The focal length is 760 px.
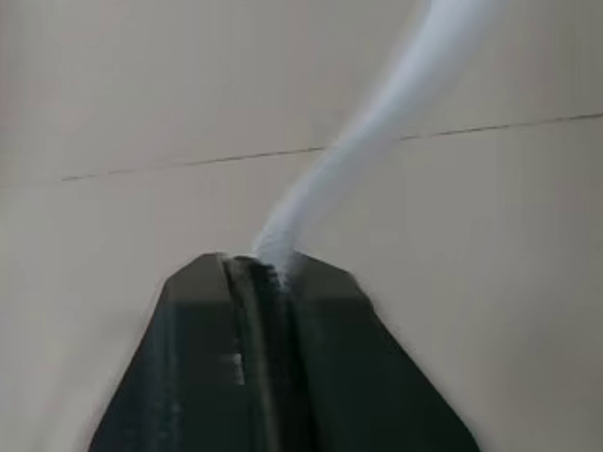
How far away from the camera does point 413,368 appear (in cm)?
7.1

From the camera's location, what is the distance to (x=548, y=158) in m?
0.124

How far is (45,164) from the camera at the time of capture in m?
0.267

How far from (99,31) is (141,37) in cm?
2.8

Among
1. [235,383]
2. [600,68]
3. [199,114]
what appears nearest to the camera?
[235,383]

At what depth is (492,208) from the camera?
0.129 meters

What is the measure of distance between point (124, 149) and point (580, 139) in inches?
5.68

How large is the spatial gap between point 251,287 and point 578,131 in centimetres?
6.6

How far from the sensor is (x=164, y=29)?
0.214 m

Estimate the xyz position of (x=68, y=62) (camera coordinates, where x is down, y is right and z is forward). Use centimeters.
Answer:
(-5.8, -8.3, 25.8)

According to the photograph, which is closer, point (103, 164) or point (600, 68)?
point (600, 68)

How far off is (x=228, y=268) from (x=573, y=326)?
6.2 centimetres

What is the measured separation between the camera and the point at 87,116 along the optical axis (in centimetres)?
24.6

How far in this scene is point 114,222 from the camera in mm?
230

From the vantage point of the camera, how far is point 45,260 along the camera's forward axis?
263mm

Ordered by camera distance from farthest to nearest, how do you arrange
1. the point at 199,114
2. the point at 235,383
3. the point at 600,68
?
the point at 199,114
the point at 600,68
the point at 235,383

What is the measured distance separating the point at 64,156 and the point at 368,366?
210 millimetres

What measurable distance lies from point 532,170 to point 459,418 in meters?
0.067

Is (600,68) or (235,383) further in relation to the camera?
(600,68)

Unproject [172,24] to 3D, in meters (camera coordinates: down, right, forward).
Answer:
(-0.058, -0.037, 0.211)

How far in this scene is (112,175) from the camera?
9.14 inches

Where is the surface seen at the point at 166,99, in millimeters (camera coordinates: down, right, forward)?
(-36, -39, 212)

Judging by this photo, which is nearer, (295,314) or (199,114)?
(295,314)
